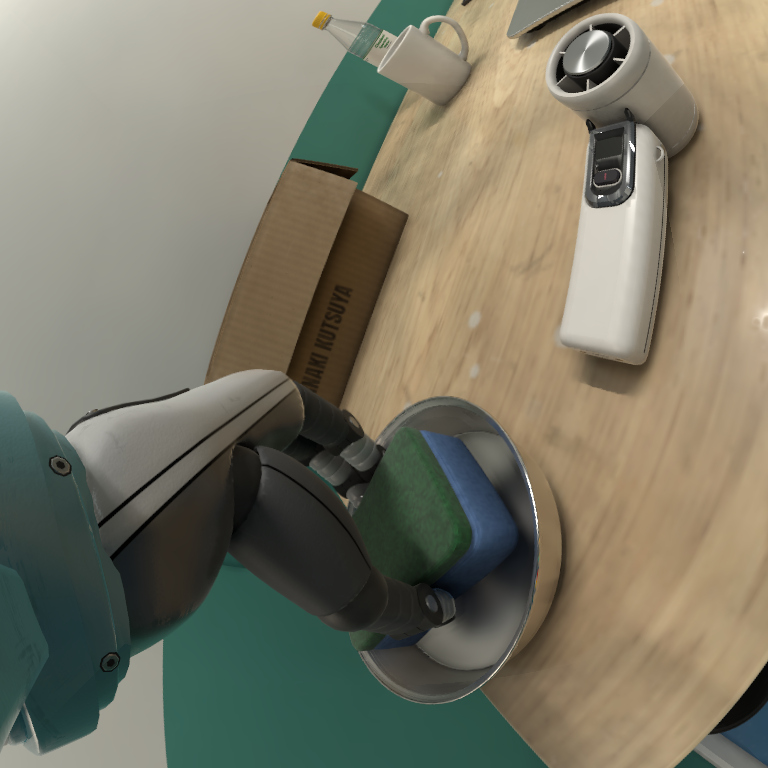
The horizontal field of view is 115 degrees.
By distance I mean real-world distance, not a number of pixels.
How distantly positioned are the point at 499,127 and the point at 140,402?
342 millimetres

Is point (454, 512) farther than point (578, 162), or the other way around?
point (578, 162)

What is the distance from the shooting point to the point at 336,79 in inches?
21.16

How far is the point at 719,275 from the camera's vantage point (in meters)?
0.106

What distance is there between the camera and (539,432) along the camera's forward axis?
174 mm

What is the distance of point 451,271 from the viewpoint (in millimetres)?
285

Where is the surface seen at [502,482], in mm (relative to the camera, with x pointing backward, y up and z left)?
(-171, -46, -56)

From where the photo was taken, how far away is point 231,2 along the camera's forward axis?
0.414 metres

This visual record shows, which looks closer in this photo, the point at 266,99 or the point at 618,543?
the point at 618,543

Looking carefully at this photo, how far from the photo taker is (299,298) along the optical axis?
0.345 m

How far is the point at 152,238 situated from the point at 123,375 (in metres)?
0.222

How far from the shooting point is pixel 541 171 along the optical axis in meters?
0.216

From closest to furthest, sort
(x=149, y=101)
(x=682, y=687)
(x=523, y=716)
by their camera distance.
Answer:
(x=682, y=687) → (x=523, y=716) → (x=149, y=101)

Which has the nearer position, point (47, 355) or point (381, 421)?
point (381, 421)

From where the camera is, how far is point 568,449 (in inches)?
6.17

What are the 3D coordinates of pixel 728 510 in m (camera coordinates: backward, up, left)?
(-0.087, -0.042, -0.115)

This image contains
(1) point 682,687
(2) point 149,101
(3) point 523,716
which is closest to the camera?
(1) point 682,687

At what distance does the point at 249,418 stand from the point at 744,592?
0.163m

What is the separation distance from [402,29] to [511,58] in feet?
1.575

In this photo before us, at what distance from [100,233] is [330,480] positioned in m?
0.570

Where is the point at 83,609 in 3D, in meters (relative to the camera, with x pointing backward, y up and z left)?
(-0.034, -0.030, 0.040)

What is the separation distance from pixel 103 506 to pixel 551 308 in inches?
7.95

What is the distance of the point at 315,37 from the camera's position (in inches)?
19.58
